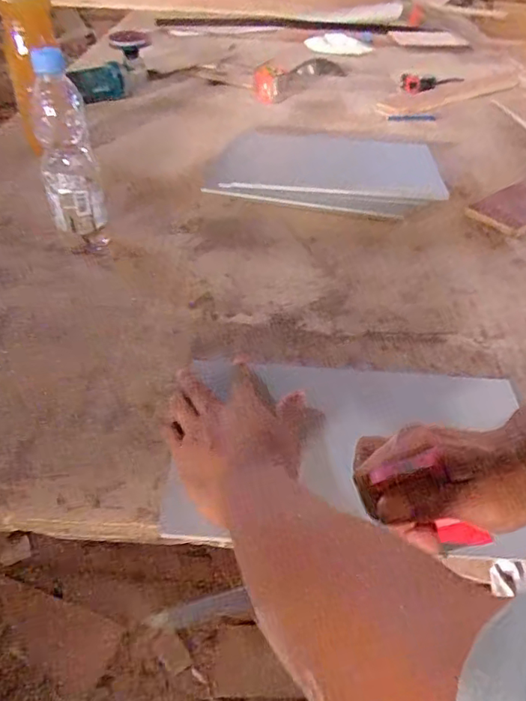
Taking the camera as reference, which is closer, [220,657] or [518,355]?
[518,355]

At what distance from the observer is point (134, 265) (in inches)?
27.21

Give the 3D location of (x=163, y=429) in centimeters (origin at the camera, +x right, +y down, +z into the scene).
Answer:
(-9.2, 7.4, 49.3)

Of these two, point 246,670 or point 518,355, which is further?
point 246,670

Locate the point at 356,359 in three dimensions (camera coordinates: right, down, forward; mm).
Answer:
(100, 10, 570)

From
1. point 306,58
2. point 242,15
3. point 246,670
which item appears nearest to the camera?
point 246,670

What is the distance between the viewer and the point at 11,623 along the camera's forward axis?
1089 mm

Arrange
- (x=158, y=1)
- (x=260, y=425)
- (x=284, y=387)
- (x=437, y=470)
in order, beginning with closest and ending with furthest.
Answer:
(x=437, y=470) → (x=260, y=425) → (x=284, y=387) → (x=158, y=1)

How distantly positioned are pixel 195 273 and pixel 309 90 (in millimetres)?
764

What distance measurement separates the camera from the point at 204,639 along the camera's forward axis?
1.097 m

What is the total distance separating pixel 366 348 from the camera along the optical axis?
58.9cm

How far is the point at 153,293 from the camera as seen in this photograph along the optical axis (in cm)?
65.4

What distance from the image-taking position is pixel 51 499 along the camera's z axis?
0.444 m

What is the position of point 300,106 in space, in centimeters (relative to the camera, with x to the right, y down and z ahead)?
(8.0, -52.8, 114.6)

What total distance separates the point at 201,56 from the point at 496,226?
41.03 inches

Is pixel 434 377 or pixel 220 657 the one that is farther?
pixel 220 657

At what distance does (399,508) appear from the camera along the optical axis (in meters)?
0.322

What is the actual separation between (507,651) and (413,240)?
685mm

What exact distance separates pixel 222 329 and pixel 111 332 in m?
0.123

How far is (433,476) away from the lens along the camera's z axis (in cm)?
31.7

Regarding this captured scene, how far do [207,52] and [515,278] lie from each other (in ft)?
3.815

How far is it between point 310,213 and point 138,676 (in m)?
0.955

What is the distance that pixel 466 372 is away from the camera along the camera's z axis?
0.552m
